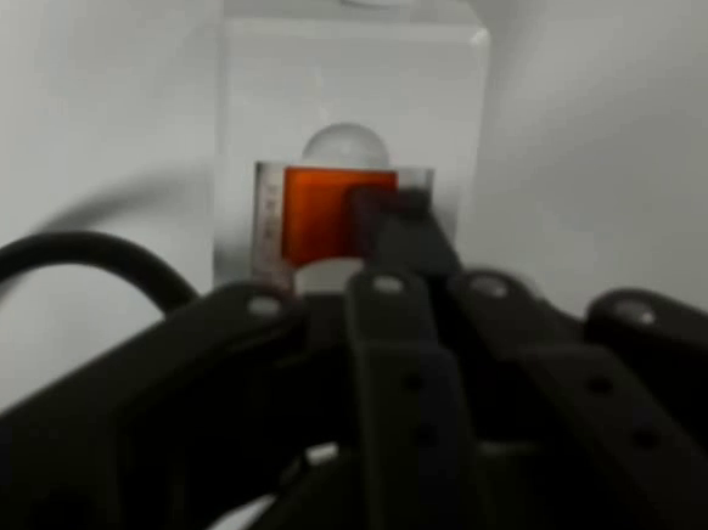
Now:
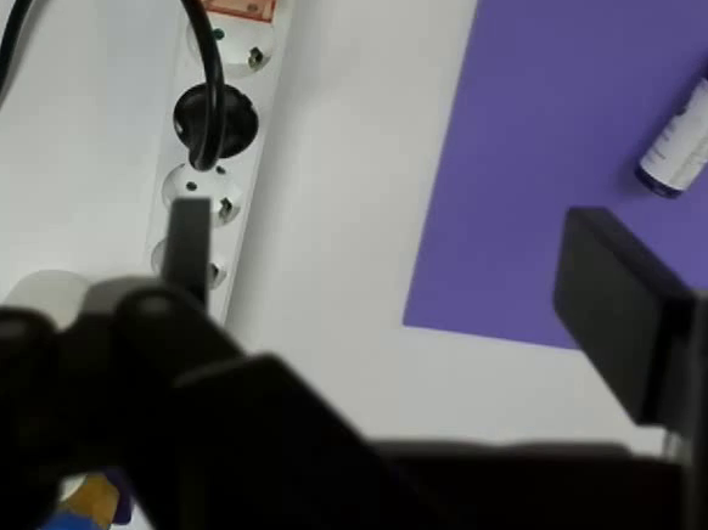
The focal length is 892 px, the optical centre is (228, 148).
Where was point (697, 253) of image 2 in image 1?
out of view
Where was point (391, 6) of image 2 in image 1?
hidden
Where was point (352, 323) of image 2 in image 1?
out of view
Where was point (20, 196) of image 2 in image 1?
out of view
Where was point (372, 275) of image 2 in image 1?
out of view
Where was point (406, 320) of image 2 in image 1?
out of view
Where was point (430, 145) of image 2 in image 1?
out of view
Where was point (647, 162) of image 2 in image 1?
out of view
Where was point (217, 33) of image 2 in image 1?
hidden
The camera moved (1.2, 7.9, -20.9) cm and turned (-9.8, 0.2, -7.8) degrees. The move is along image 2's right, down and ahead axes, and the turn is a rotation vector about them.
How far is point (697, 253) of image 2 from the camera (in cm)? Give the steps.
In image 1: out of view, so can't triangulate
Estimated depth ≈ 46.9 cm
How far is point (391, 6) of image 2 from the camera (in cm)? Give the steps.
In image 1: hidden, so can't triangulate
Estimated depth ≈ 42.6 cm
